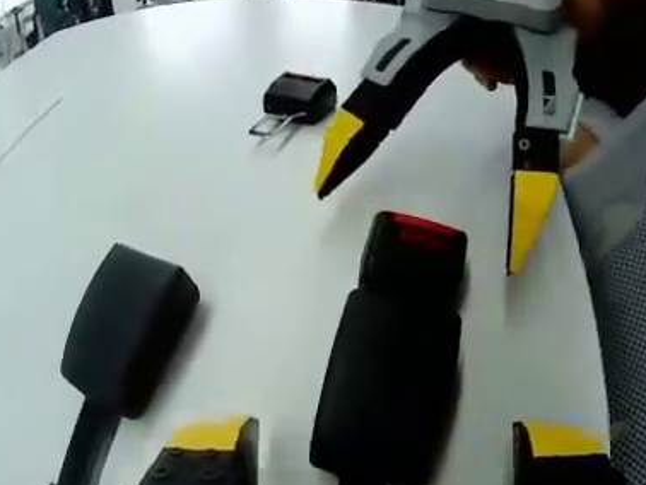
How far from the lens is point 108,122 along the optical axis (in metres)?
0.30

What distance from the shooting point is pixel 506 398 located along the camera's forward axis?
14.5 cm

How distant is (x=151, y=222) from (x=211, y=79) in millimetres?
204

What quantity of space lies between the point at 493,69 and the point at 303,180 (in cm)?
14.4

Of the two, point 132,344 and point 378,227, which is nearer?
point 132,344

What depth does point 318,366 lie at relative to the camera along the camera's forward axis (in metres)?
0.16

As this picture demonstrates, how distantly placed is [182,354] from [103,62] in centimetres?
49.9

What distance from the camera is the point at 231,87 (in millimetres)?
328

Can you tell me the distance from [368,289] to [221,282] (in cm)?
8.0

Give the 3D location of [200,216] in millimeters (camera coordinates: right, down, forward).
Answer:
(-78, -17, 220)

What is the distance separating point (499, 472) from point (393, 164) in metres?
0.20

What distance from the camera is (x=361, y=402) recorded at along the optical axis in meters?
0.13

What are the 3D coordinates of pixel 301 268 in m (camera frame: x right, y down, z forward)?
(-0.012, 0.014, 0.195)

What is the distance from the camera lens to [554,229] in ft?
0.69

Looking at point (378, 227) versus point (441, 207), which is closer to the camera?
point (378, 227)

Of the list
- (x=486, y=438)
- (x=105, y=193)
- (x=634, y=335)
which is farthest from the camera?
(x=105, y=193)

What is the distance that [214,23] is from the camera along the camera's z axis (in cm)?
49.5

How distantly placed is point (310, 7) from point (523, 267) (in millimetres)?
569

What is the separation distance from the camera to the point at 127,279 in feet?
0.51

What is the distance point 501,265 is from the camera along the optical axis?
0.637 ft

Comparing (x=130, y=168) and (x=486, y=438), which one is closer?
(x=486, y=438)

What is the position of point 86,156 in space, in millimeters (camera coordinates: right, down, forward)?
(-217, -76, 270)

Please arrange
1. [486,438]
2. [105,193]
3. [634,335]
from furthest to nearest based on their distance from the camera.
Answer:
[105,193] > [634,335] > [486,438]
